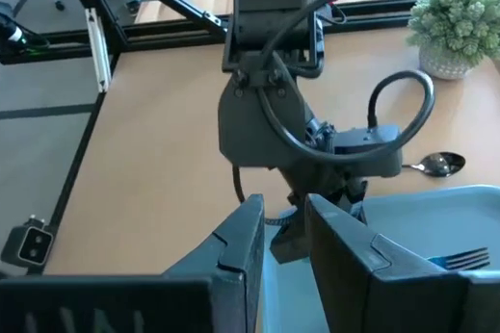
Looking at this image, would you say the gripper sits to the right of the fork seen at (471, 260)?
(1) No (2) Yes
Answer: (1) No
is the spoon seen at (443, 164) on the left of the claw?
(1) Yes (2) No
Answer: (2) No
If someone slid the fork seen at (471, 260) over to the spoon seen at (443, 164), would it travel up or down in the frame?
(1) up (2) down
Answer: (1) up
